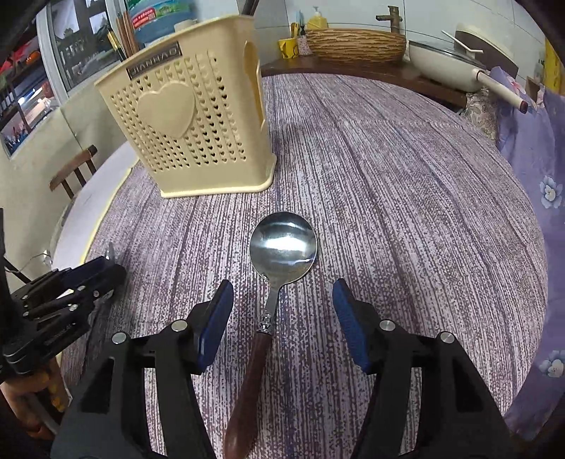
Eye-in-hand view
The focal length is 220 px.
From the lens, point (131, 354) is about 5.4 cm away.
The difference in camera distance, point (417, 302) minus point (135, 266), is -5.0 cm.
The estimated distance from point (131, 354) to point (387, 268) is 15.3 cm.
